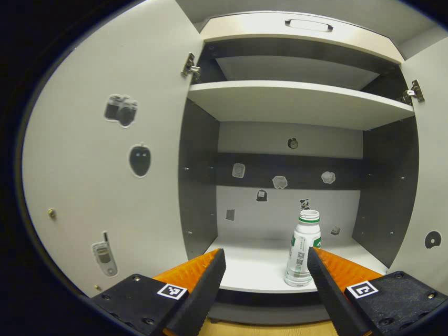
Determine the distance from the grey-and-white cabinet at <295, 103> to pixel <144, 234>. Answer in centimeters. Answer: about 39.2cm
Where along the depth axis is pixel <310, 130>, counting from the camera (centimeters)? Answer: about 47.1cm
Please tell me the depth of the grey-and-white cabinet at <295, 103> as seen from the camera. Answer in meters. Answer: about 0.325m
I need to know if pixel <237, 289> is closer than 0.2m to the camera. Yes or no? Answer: no
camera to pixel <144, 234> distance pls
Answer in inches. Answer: about 7.4in
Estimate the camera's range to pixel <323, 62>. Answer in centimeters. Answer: about 30.6cm
